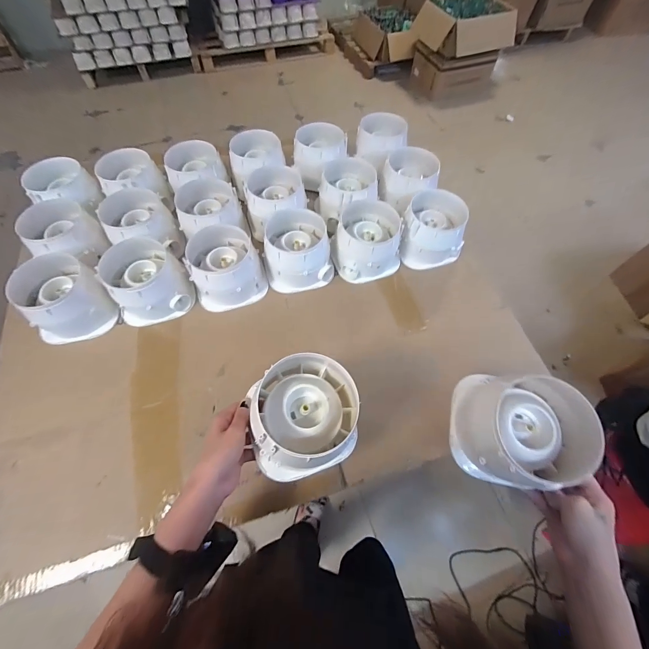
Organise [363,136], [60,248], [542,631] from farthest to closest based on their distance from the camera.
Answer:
[363,136] → [60,248] → [542,631]

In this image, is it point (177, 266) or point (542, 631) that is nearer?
point (542, 631)

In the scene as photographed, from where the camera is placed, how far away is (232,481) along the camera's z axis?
36.3 cm

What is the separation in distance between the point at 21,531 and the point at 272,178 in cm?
73.9

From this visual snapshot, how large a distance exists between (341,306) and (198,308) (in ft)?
0.92

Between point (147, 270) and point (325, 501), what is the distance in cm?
108.0

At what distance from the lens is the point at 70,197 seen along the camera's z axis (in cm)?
66.7

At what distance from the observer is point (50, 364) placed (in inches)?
22.07

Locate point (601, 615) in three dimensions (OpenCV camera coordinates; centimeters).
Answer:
(27.6, 29.0, 31.5)

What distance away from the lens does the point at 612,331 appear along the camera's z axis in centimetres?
165.6

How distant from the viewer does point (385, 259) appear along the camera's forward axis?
626 mm

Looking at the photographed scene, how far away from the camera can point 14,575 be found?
42.6 centimetres

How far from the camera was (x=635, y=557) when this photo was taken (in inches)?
46.07

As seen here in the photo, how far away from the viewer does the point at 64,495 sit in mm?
461

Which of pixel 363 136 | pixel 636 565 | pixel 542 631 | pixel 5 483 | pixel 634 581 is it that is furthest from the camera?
pixel 636 565

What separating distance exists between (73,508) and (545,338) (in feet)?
6.33

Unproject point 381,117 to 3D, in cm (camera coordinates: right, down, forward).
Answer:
(13.7, -50.1, 76.6)

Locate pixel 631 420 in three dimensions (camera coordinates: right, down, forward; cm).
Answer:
(83.9, 26.4, 86.5)

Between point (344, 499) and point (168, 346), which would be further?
point (344, 499)

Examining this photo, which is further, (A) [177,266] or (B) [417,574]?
(B) [417,574]

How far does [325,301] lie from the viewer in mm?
635

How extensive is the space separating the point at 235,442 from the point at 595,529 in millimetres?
410

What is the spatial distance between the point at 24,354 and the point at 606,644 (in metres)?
0.88
